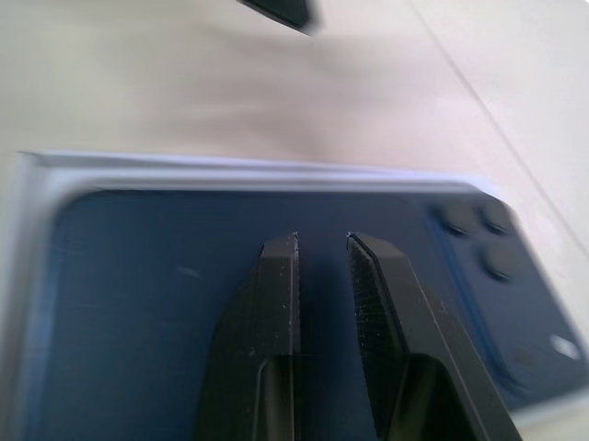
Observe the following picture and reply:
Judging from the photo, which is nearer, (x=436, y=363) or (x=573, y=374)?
(x=436, y=363)

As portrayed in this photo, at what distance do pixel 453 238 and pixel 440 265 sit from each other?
0.015 m

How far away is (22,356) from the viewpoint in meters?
0.079

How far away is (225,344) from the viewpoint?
61 mm

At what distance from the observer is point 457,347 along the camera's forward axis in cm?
6.0

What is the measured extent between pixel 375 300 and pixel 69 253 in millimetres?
73

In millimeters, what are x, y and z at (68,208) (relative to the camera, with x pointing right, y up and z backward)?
(-58, 3, -95)

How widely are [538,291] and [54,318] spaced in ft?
0.512

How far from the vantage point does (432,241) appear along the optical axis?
0.130 m

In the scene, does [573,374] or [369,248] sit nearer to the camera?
[369,248]

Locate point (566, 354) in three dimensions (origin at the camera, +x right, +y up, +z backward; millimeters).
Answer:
(93, -45, -120)

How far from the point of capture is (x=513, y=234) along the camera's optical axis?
0.147m

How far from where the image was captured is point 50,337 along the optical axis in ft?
0.260

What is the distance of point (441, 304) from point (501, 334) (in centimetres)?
6.7

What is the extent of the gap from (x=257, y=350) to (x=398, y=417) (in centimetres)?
2.7

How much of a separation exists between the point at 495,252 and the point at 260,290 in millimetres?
108

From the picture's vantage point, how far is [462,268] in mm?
127

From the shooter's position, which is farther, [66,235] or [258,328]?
[66,235]

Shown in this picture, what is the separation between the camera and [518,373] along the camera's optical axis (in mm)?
110

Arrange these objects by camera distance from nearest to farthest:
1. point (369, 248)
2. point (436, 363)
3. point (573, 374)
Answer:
point (436, 363)
point (369, 248)
point (573, 374)

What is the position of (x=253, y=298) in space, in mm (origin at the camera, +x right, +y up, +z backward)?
(-7, -14, -67)

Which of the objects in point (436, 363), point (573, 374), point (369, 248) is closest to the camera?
point (436, 363)

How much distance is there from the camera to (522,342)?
118 mm
